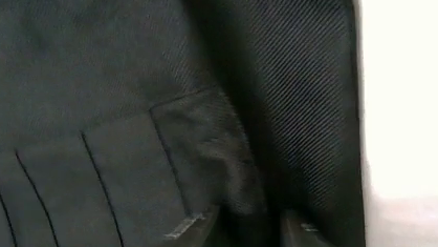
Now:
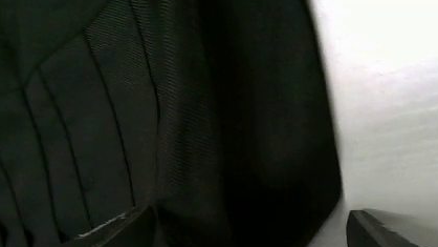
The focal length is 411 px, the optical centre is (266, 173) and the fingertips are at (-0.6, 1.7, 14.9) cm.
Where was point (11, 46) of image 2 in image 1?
out of view
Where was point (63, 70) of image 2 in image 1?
[47, 165]
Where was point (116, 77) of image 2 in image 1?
[124, 191]
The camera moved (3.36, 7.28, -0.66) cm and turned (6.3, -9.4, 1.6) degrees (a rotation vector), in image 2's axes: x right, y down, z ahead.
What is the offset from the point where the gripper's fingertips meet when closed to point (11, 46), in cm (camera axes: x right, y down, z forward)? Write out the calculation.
Same point in image 1: out of view, so can't triangulate
Estimated depth: about 23.6 cm
Right of the camera: about -14.9 cm
Down from the camera: about -7.3 cm
Offset = (right, down, depth) - fingertips = (-14.9, -7.3, 23.6) - (-0.6, 1.7, 14.9) = (-14.3, -9.0, 8.7) cm
Would the fingertips close on that exact spot? no
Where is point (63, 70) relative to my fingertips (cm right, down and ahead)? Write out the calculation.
Same point in image 1: (47, 165)
Lens distortion: small
Corrected for the turn = (47, 165) rotated by (-6.3, 9.4, -1.6) degrees = (127, 214)
Shift in y = 214 - 70 = 144 px
Pixels from centre = 214 - 173 = 41 px
Depth = (focal length * move down - pixels from centre * move ahead) / shift = (411 * 7.28 - 41 * (-0.66)) / 144 = (2992.08 - (-27.06)) / 144 = 3019.14 / 144 = 21.0 cm
Right of the camera = (x - centre x) * depth / focal length = (63 - 266) * 21.0 / 411 = -10.4 cm
Down from the camera = (y - centre y) * depth / focal length = (70 - 173) * 21.0 / 411 = -5.3 cm
Offset = (right, down, depth) - fingertips = (-10.4, -5.3, 21.0) - (-0.6, 1.7, 14.9) = (-9.8, -7.0, 6.1) cm
Would the fingertips close on that exact spot? no
